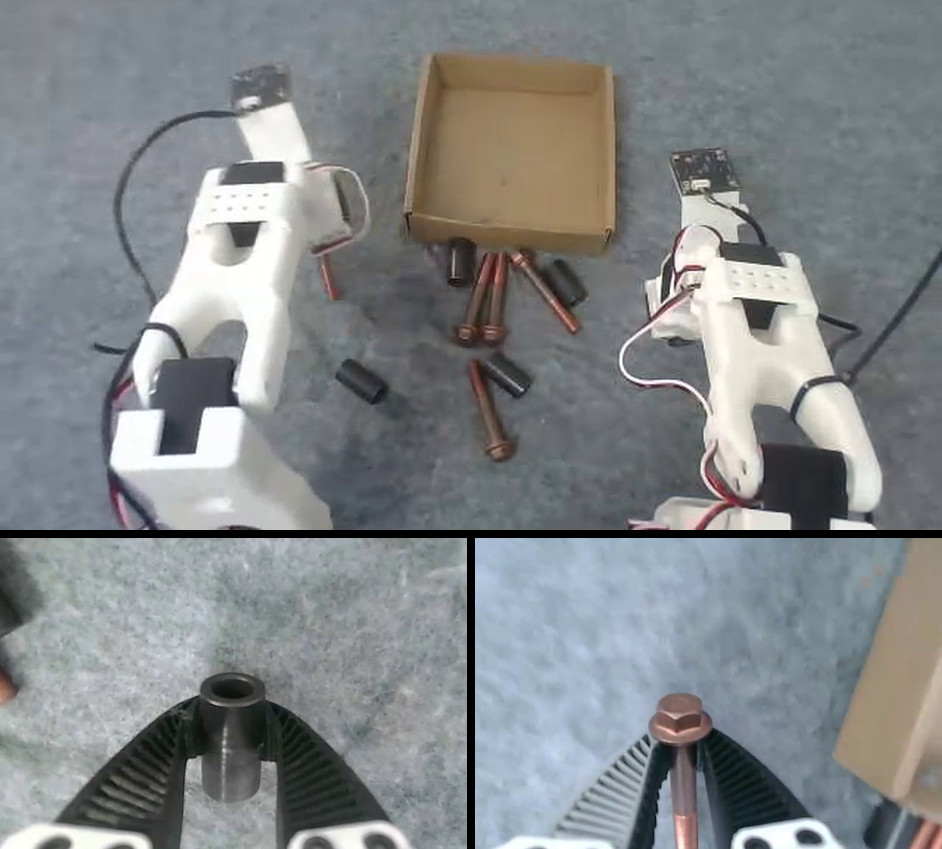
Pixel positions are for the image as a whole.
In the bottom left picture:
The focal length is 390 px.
What is the depth value of the black sleeve near (229,756)?
A) 4.4 inches
B) 9.6 inches
C) 0.9 inches
D) 2.0 inches
Answer: A
Need to know how long the black sleeve near (229,756) is before moving on.
A) 2.5 inches
B) 0.9 inches
C) 1.5 inches
Answer: C
To grasp the black sleeve near (229,756), what opening width is needed? Report lengths in inches.
Answer: 0.7 inches.
